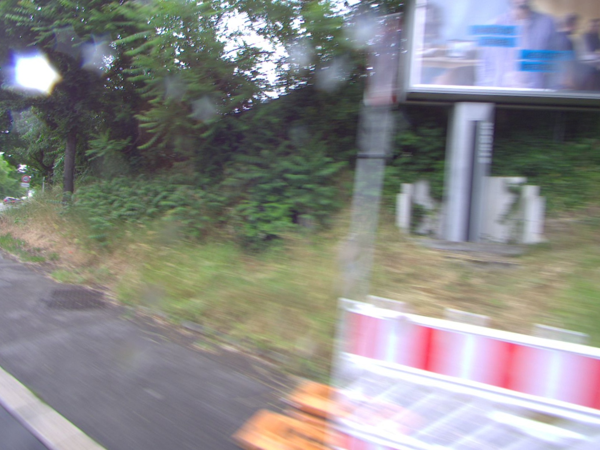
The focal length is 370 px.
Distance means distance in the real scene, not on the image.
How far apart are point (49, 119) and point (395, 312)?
13.7 metres

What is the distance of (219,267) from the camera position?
17.1 feet

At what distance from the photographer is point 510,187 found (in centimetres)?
730

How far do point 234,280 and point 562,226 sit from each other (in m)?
5.77

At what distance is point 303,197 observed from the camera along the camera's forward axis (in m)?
7.67

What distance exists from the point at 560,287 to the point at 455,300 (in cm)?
138

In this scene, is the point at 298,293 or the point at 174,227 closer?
the point at 298,293

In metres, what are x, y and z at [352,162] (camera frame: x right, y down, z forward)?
(1.22, -1.42, 8.85)

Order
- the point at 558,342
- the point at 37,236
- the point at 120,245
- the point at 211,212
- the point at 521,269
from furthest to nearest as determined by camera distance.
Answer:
1. the point at 37,236
2. the point at 211,212
3. the point at 120,245
4. the point at 521,269
5. the point at 558,342

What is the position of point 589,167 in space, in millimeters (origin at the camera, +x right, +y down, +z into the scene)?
(5344, -1028, 7156)

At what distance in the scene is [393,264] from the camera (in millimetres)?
6085

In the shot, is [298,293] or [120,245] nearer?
[298,293]

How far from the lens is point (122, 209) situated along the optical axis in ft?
28.3

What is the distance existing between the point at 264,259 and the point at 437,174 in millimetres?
4067

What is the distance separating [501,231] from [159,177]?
8.21 metres

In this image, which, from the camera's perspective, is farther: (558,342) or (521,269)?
(521,269)

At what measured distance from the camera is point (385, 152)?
297 centimetres

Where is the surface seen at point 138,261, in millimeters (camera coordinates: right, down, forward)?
(-2938, 638, 6582)

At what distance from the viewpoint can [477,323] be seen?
14.8 ft

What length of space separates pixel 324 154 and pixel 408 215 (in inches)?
96.5

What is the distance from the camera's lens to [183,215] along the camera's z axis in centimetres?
766

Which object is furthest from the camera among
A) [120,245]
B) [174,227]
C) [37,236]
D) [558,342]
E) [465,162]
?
[37,236]

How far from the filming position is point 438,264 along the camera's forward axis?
238 inches
